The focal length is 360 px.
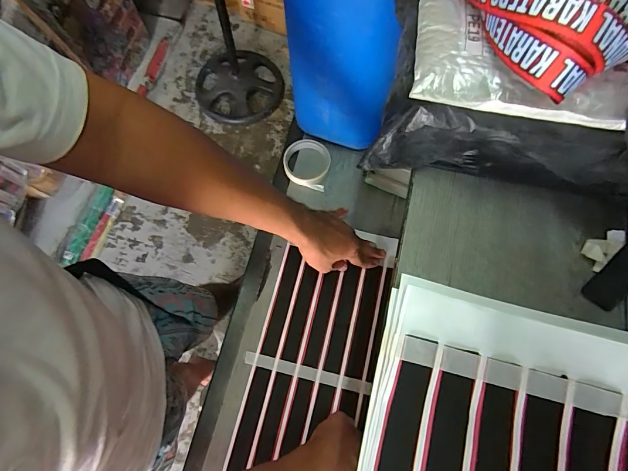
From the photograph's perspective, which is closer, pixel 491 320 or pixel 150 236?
pixel 491 320

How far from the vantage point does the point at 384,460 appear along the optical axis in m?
0.47

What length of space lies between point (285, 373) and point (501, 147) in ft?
1.44

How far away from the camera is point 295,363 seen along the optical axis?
0.57 metres

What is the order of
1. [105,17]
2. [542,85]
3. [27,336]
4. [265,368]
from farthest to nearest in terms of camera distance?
[105,17] → [265,368] → [27,336] → [542,85]

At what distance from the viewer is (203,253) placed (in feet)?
4.81

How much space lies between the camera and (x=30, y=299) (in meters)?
0.27

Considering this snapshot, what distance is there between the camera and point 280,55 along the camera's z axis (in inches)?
71.69

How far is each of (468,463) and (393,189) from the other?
1.494 feet

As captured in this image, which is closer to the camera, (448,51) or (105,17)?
(448,51)

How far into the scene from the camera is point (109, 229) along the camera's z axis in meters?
1.47

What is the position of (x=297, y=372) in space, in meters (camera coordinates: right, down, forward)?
(-0.026, 0.219, 0.560)

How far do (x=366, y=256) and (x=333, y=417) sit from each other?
25.7cm

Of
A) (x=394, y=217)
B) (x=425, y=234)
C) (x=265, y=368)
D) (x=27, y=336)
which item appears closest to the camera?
(x=27, y=336)

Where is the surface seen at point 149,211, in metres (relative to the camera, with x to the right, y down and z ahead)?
(-0.696, -0.100, 1.509)

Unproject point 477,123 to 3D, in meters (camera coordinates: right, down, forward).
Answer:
(0.130, -0.089, 0.289)

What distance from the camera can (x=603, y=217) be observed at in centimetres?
34.2

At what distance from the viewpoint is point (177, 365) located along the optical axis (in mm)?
1059

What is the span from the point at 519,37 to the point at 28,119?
337 mm

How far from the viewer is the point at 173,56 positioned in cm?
179.9

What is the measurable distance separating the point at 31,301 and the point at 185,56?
1863 mm

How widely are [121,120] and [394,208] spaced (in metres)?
0.47

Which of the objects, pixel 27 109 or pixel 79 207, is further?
pixel 79 207
